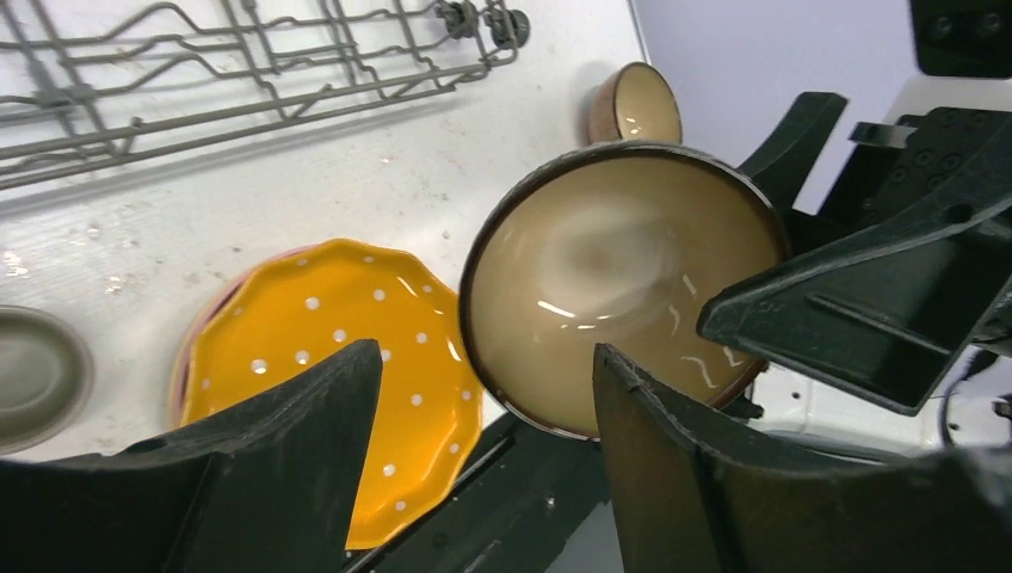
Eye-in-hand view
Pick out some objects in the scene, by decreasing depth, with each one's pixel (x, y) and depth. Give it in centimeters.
yellow polka dot plate: [297, 310], 32.1 cm
metal dish rack: [156, 81], 31.8 cm
gray bowl: [47, 371], 27.2 cm

